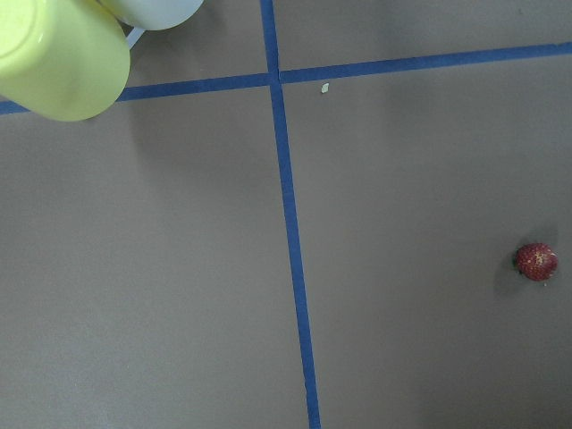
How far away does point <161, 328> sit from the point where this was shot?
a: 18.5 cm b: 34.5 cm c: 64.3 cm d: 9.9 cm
b
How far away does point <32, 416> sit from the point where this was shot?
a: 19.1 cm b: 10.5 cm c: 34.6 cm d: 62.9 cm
c
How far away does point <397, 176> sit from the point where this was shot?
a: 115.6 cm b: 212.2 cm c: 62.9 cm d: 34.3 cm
d
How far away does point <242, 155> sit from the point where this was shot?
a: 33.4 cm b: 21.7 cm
a
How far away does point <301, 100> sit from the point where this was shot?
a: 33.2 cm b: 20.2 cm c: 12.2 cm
a
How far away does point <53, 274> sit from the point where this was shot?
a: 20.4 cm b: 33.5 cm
b
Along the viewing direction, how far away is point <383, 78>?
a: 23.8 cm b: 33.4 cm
b
